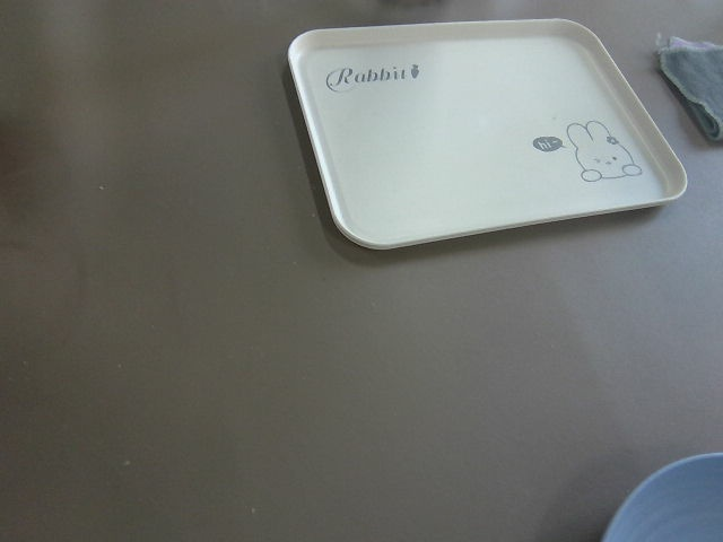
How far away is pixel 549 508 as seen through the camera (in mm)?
309

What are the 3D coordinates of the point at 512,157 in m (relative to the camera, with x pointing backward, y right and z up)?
(-0.438, 0.125, 0.097)

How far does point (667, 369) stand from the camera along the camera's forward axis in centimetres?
36.5

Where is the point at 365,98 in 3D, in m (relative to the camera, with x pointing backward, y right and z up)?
(-0.447, 0.003, 0.149)

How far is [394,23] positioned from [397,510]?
16.75 inches

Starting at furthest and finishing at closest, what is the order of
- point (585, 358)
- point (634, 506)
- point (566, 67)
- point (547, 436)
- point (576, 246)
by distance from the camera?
point (566, 67) > point (576, 246) > point (585, 358) > point (547, 436) > point (634, 506)

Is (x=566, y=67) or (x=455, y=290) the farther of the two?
(x=566, y=67)

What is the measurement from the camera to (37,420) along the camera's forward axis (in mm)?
295

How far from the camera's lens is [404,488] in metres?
0.30

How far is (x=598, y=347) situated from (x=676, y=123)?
0.861 ft

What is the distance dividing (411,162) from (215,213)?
6.24 inches

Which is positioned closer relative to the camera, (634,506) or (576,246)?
(634,506)

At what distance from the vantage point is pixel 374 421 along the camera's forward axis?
320mm

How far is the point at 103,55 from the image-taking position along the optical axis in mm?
432

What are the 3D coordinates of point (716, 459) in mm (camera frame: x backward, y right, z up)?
(-305, 207, -108)

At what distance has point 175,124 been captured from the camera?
408mm

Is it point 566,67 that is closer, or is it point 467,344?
point 467,344

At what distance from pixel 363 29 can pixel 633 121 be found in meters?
0.26

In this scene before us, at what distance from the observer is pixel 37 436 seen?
0.29m

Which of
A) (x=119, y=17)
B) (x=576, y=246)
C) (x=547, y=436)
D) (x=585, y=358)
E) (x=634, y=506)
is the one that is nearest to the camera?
(x=634, y=506)

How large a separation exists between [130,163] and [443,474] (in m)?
0.30

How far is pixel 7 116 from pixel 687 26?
2.176 feet

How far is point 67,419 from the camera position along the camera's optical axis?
29.7cm
